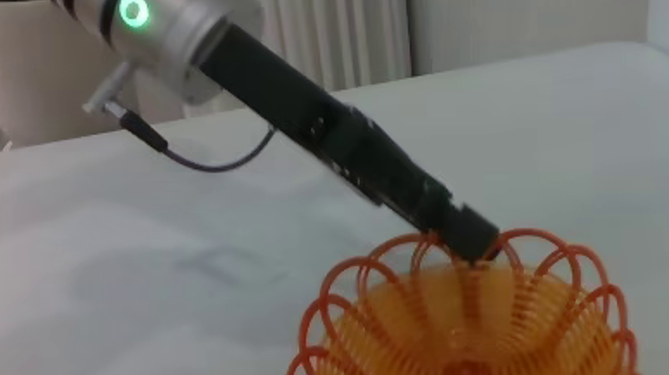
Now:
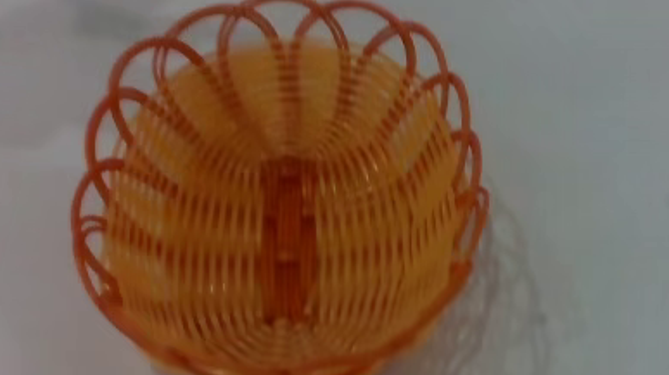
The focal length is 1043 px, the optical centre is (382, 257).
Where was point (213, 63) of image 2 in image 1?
[406, 281]
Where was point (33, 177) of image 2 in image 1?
[249, 374]
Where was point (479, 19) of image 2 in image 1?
[641, 260]
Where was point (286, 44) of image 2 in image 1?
[468, 268]
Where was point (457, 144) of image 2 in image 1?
[616, 343]
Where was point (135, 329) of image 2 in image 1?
out of view
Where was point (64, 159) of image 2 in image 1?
[276, 362]
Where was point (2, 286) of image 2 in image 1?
out of view
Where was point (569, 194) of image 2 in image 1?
out of view
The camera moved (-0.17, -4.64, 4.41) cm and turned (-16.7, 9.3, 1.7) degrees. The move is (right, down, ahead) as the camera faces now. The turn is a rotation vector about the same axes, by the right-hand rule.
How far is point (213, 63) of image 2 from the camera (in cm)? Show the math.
Match in image 1: (406, 281)
Lens distortion: small
With the camera's turn undone = (406, 281) rotated by (16.7, -9.3, -1.7) degrees = (228, -30)
Parallax in y = -30 − 63 = -93 px
Pixels from centre = -30 − 257 = -287 px
Depth = (focal length × move down − pixels from centre × move ahead) / parallax = (1043 × (-4.64) − (-287) × 4.41) / (-93) = (-4839.52 − (-1265.67)) / (-93) = -3573.85 / (-93) = 38.4 cm
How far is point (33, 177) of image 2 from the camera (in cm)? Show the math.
Match in image 1: (249, 374)
Lens distortion: small
With the camera's turn undone = (249, 374) rotated by (16.7, -9.3, -1.7) degrees = (67, 72)
Parallax in y = 72 − 177 = -105 px
Pixels from centre = 72 − 257 = -185 px
Depth = (focal length × move down − pixels from centre × move ahead) / parallax = (1043 × (-4.64) − (-185) × 4.41) / (-105) = (-4839.52 − (-815.85)) / (-105) = -4023.67 / (-105) = 38.3 cm
